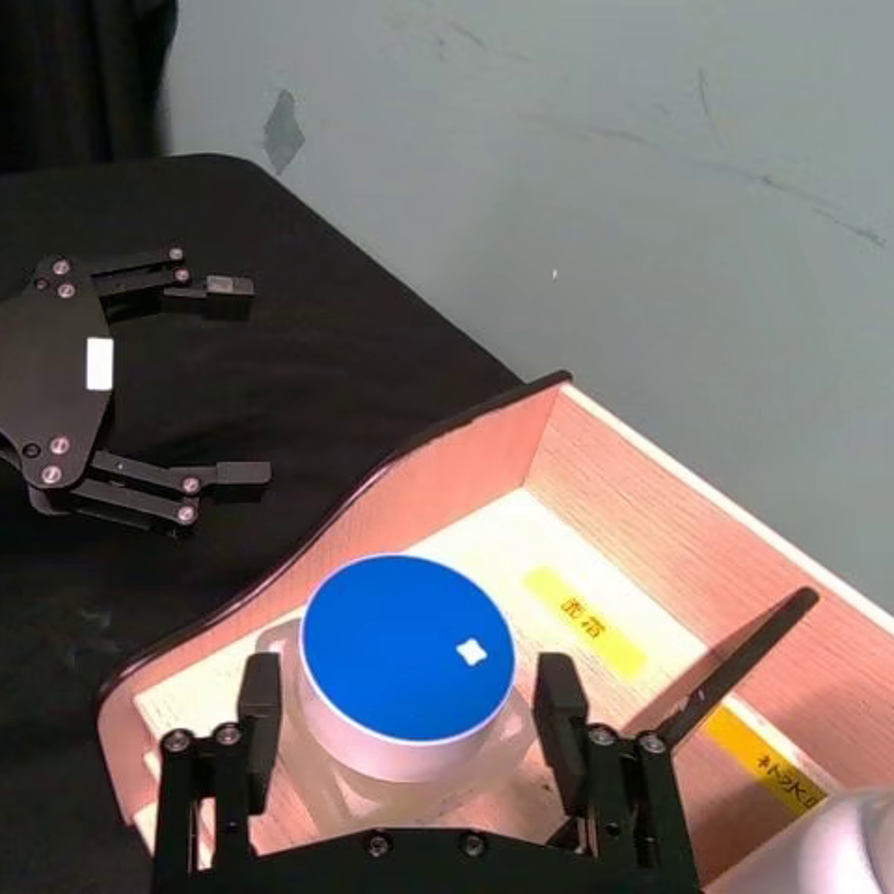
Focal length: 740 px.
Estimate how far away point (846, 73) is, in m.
0.307
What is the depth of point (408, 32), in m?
0.511
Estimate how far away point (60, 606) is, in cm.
33.1
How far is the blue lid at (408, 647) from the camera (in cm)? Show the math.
Physical size: about 4.5 cm
Endpoints: (316, 595), (502, 701)
Size in the image = sqrt((502 - 316)^2 + (701 - 595)^2) = 214 px
Distance = focal length * physical size / size in the image = 740 * 4.5 / 214 = 15.6 cm
